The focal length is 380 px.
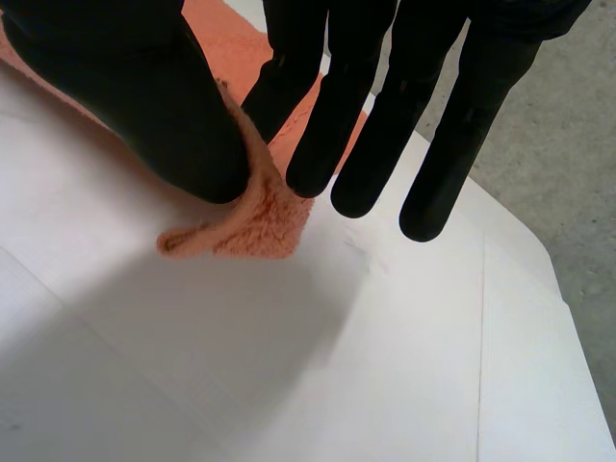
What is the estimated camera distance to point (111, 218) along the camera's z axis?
0.507ft

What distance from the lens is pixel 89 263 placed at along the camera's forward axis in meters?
0.138

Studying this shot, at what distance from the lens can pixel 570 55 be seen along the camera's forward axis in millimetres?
475

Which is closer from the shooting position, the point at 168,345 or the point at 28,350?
the point at 28,350

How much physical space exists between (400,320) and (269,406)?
0.111m

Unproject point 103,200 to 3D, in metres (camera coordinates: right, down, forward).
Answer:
(-0.084, -0.011, 0.158)

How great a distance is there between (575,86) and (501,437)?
1.550ft

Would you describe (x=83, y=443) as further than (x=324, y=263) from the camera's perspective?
No

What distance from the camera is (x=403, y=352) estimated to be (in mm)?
211

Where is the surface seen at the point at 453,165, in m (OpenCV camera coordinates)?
(0.047, -0.020, 0.119)

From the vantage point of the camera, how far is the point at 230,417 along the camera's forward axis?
0.437 feet

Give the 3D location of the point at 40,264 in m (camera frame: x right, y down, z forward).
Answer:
(-0.090, 0.012, 0.128)

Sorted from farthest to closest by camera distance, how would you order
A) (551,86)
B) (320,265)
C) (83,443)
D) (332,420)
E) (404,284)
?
(551,86)
(404,284)
(320,265)
(332,420)
(83,443)

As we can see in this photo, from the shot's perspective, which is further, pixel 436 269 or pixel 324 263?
pixel 436 269

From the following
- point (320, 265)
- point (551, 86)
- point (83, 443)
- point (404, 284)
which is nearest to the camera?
point (83, 443)

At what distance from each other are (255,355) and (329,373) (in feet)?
0.125

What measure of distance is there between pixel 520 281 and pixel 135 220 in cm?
38.4

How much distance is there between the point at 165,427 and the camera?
0.392ft

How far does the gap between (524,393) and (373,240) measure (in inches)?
5.76

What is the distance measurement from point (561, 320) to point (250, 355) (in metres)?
0.385

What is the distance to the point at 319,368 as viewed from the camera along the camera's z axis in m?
0.169

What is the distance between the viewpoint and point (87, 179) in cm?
16.0

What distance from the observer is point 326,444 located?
148 millimetres
